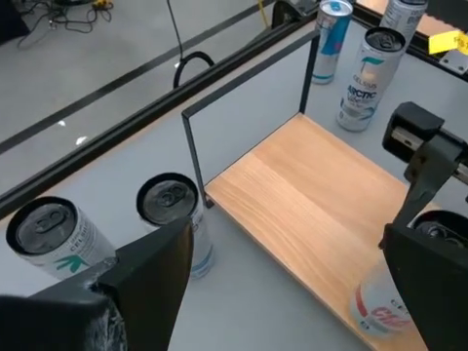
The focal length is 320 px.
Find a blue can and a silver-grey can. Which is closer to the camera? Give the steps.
Blue can: pixel (329, 55), depth ≈ 53.4 cm
Silver-grey can: pixel (381, 49), depth ≈ 40.4 cm
Compare the depths: 40.4 < 53.4
Closer to the camera: silver-grey can
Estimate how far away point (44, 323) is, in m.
0.04
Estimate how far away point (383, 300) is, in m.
0.25
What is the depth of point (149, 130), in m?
0.51
